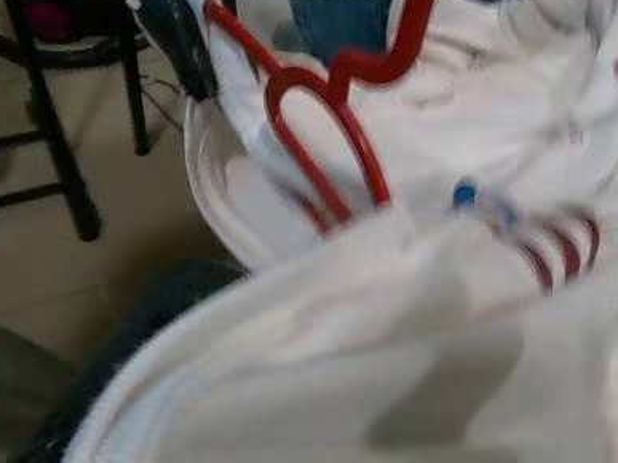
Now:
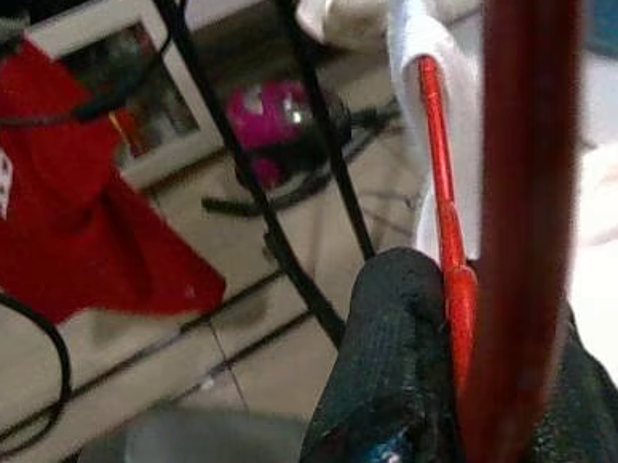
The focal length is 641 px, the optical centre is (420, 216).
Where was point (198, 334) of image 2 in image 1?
out of view
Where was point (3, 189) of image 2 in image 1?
out of view
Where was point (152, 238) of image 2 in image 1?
out of view
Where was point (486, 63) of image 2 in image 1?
on the gripper
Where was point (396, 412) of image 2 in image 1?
on the gripper
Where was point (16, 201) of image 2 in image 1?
out of view
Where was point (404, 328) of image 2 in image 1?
on the gripper
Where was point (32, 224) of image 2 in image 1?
out of view
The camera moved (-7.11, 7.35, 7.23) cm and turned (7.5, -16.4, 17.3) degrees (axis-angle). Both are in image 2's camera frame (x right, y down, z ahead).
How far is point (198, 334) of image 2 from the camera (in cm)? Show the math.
In image 1: out of view, so can't triangulate
Estimated depth ≈ 126.0 cm
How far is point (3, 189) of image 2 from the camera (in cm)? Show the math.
In image 1: out of view, so can't triangulate
Estimated depth ≈ 81.0 cm
